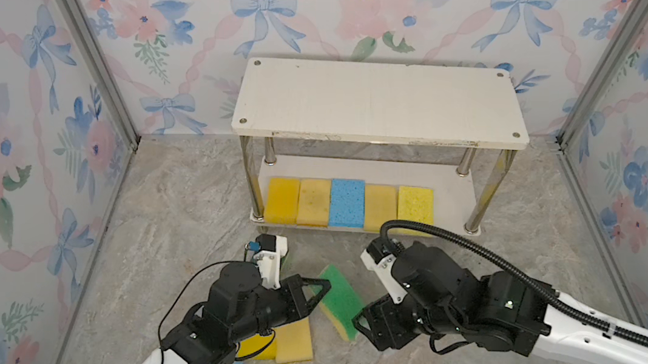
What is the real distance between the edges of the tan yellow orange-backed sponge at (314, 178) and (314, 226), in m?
0.115
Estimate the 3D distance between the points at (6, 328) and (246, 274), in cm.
47.2
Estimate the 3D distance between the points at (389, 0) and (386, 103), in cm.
30.2
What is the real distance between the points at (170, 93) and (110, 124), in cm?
17.9
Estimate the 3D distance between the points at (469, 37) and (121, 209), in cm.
91.5
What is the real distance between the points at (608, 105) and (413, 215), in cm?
57.6
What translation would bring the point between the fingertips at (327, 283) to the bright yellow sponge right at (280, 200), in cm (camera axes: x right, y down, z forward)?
-9.9, -13.6, 19.9
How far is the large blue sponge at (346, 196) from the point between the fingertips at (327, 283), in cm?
27.4
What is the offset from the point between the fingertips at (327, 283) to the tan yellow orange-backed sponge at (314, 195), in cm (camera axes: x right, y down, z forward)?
-2.6, -14.6, 22.0
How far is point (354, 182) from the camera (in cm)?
103.5
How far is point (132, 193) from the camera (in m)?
1.122
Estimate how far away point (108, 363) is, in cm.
85.8
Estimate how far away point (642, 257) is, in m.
0.978
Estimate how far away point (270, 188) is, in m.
1.009
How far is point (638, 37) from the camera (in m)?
0.990
